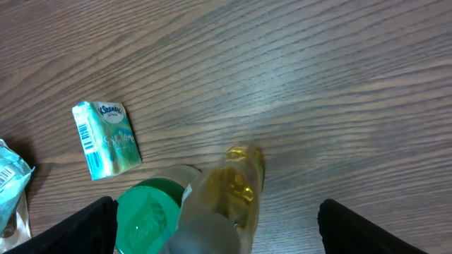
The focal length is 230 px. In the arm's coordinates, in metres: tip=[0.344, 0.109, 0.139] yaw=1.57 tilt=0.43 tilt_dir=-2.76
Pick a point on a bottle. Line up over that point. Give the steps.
Bottle: at (222, 193)
Where the gripper would land: (231, 192)
Offset right in the image ≈ -0.005 m
Offset up in the image ≈ -0.001 m
Image right, in the arm's axes = (cos(yaw), sin(yaw)) = (cos(1.57), sin(1.57)) = (0.001, 1.000)
Image up, in the arm's axes = (-sin(yaw), cos(yaw)) = (-1.000, 0.001)
Move = offset right · image right + offset up · image up = -0.005 · (0.001, 1.000) + (-0.001) · (-1.000, 0.001) = (0.001, -0.005) m
Goal = tip + move = (0.344, 0.109) + (0.001, -0.005) = (0.345, 0.104) m
Distance to move = √(0.001² + (-0.005)²) = 0.005 m
Lined up before the move (within 0.02 m)? 0.005 < 0.02, so yes
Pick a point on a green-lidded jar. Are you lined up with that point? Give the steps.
Green-lidded jar: at (150, 201)
Where the gripper would land: (231, 192)
Offset right in the image ≈ -0.067 m
Offset up in the image ≈ -0.025 m
Image right, in the arm's axes = (cos(yaw), sin(yaw)) = (cos(1.57), sin(1.57)) = (0.001, 1.000)
Image up, in the arm's axes = (-sin(yaw), cos(yaw)) = (-1.000, 0.001)
Move = offset right · image right + offset up · image up = -0.067 · (0.001, 1.000) + (-0.025) · (-1.000, 0.001) = (0.025, -0.067) m
Goal = tip + move = (0.344, 0.109) + (0.025, -0.067) = (0.369, 0.042) m
Distance to move = √(0.025² + (-0.067)²) = 0.072 m
Lined up (within 0.02 m)? 0.072 ≥ 0.02, so no
